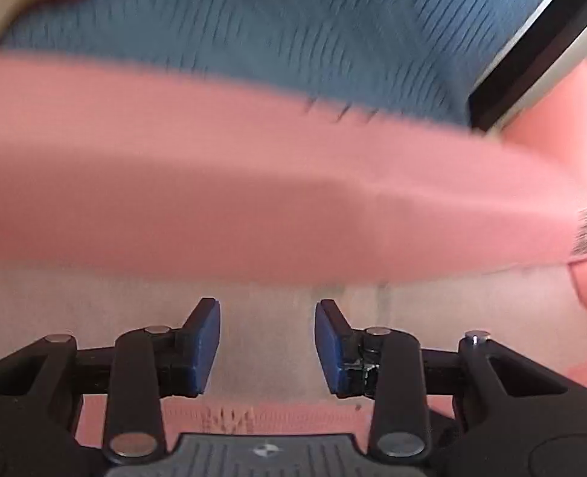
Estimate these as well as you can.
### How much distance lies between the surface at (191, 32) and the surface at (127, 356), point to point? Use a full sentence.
A string stretched from the surface at (191, 32) to the surface at (127, 356) would measure 24.9 cm.

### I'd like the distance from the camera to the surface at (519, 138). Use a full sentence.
In this image, the depth of the surface at (519, 138) is roughly 37.0 cm.

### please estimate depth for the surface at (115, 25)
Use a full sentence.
The surface at (115, 25) has a depth from the camera of 24.2 cm.

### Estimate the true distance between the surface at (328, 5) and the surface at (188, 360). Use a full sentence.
In the real scene, the surface at (328, 5) and the surface at (188, 360) are separated by 31.8 cm, point to point.

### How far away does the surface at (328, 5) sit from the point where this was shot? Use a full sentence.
In camera coordinates, the surface at (328, 5) has a depth of 32.4 cm.

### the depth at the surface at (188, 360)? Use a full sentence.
The surface at (188, 360) has a depth from the camera of 9.5 cm.

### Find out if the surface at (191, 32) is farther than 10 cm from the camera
Yep.

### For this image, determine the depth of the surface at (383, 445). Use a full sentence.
From where the picture was taken, the surface at (383, 445) is about 6.2 cm away.

